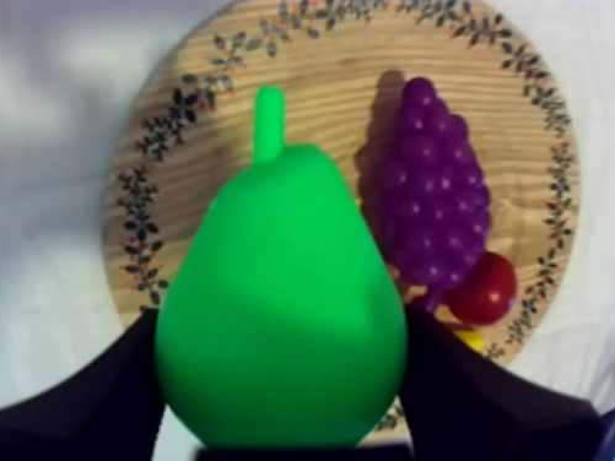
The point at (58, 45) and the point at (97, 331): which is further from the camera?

The point at (97, 331) is deeper.

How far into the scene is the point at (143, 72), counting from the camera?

It's about 242 millimetres away.

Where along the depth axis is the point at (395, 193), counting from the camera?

Roughly 255 millimetres.

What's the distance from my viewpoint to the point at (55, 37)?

223 millimetres.

